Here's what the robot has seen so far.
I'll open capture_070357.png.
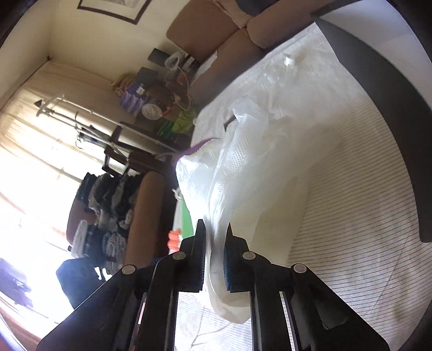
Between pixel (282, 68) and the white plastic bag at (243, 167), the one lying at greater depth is pixel (282, 68).
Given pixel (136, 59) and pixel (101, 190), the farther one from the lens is pixel (136, 59).
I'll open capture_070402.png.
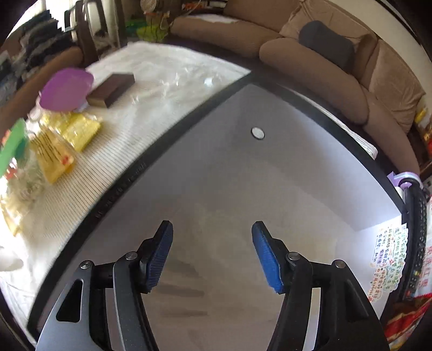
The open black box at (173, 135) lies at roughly 94 mm from the camera.
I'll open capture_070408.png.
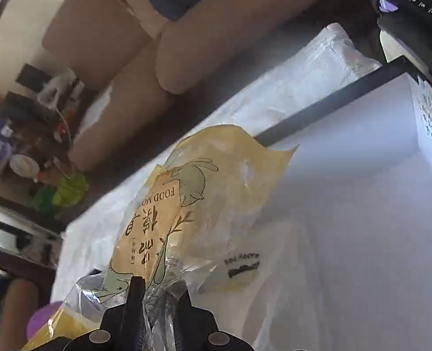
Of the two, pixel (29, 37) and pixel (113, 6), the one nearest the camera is pixel (113, 6).
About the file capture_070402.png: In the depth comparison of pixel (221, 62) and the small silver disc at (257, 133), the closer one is the small silver disc at (257, 133).
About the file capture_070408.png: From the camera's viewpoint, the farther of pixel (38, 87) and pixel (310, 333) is pixel (38, 87).
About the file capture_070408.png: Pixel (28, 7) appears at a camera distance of 1159 mm.
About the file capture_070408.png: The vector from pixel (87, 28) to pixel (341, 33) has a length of 1344 mm.
